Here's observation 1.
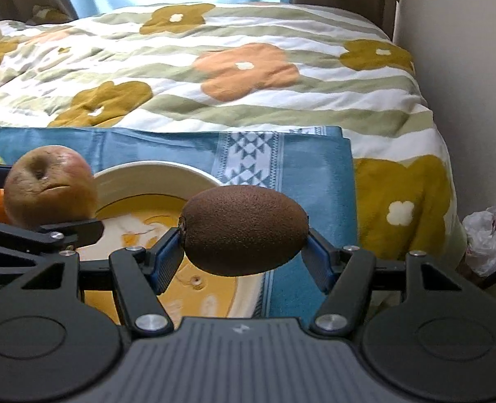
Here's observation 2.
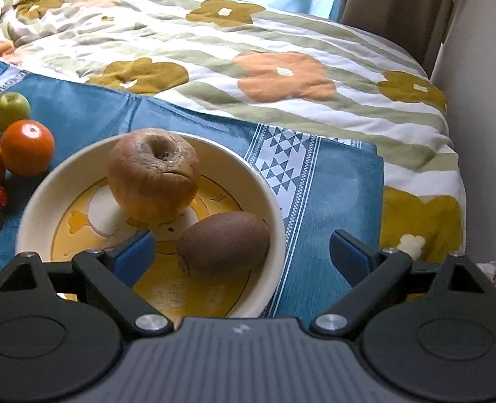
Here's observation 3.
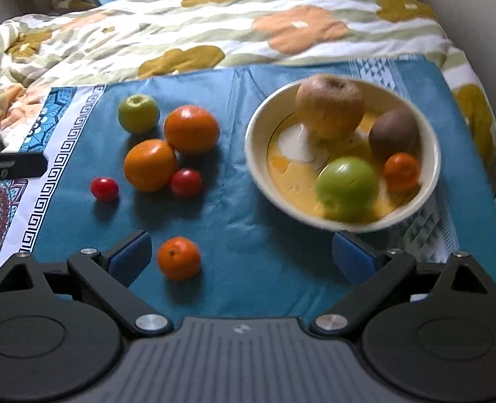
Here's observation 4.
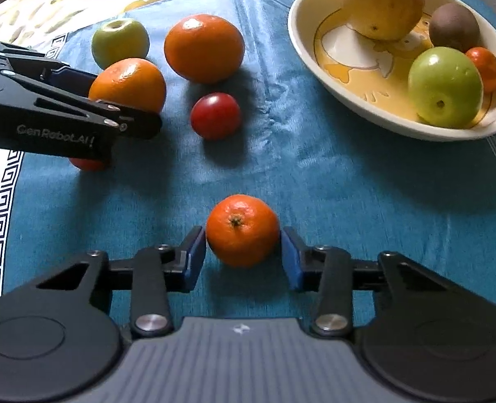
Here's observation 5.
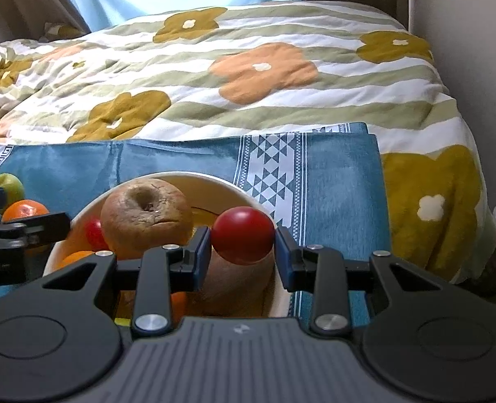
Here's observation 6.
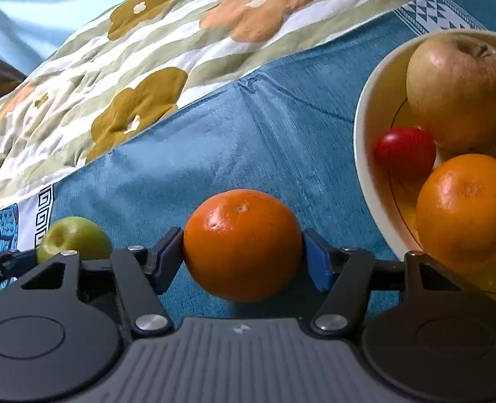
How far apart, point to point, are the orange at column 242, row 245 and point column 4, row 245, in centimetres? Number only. 31.5
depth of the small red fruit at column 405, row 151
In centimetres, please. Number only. 14.4
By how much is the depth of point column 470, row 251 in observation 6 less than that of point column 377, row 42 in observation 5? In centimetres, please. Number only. 64.9
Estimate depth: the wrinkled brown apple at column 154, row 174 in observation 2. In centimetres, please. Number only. 19.5
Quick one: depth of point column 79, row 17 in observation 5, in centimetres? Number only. 130.2
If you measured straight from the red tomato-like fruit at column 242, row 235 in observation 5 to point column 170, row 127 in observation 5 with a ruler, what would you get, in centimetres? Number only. 57.2
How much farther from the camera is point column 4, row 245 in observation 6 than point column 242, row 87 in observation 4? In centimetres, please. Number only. 4.9
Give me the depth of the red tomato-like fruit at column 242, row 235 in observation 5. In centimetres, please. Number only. 13.5
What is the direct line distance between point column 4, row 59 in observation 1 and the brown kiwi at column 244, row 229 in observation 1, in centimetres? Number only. 135.5
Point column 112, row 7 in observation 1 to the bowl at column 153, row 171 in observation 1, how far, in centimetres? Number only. 156.3
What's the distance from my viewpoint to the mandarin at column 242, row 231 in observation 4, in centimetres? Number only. 13.3
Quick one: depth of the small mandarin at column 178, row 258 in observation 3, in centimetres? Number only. 24.9
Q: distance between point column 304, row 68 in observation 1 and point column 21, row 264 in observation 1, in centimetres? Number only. 78.5
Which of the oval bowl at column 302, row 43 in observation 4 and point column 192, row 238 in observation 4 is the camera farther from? oval bowl at column 302, row 43 in observation 4
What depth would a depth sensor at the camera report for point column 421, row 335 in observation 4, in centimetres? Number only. 5.2
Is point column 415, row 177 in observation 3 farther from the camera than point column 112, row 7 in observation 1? No.
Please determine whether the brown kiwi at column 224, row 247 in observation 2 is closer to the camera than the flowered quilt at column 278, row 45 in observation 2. Yes.
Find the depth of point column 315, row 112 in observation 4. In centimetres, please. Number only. 19.8
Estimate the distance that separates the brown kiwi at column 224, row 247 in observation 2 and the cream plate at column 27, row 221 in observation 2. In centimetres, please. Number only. 15.3
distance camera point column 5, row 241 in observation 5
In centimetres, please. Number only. 11.4
